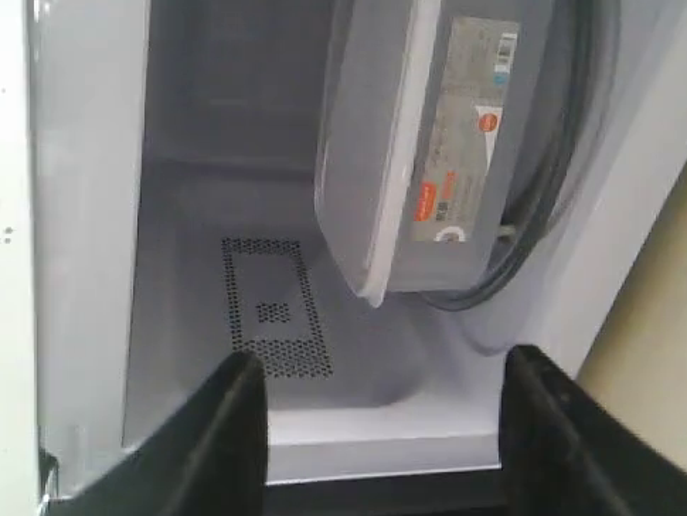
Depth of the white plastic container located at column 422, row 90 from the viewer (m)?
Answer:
0.281 m.
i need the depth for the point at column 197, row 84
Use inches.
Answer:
19.8 in.
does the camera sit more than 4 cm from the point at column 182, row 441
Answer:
Yes.
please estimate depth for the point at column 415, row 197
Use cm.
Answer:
30.5 cm.
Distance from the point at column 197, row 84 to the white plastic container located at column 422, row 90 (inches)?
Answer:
10.5 in.
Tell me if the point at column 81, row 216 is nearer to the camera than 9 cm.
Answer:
No.
